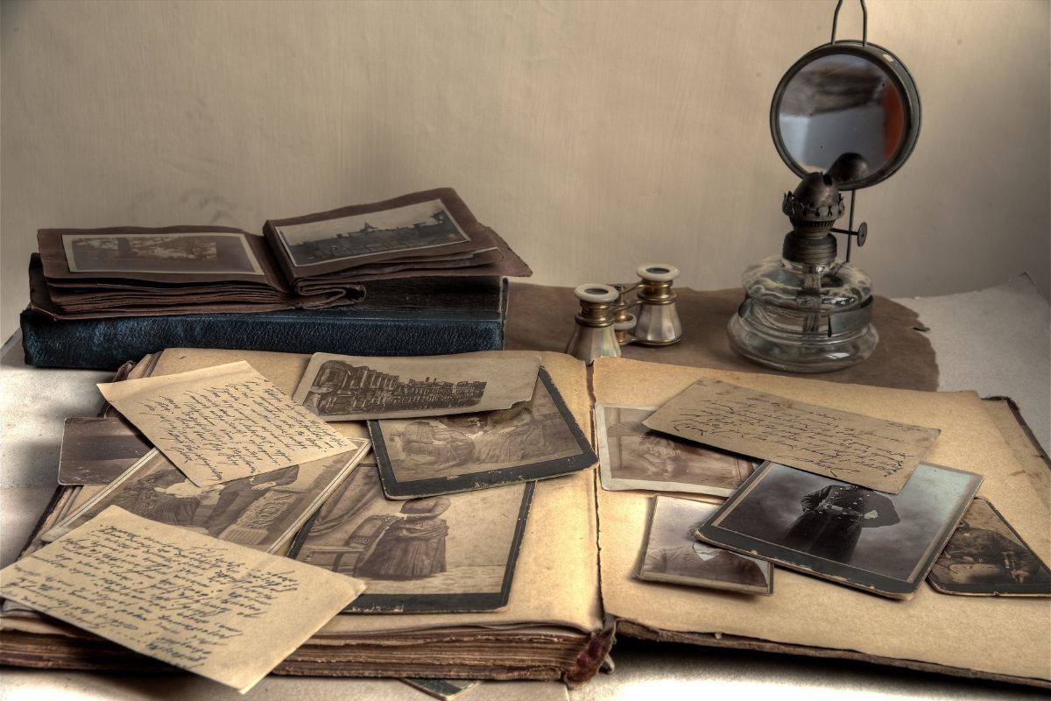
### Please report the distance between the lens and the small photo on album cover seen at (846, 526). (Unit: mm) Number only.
707

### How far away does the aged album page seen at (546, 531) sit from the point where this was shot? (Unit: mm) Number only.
691

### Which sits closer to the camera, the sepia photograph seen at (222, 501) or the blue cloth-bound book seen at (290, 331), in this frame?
sepia photograph

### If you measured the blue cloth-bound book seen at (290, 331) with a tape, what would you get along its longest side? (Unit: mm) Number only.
273

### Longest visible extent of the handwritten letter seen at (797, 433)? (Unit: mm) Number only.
136

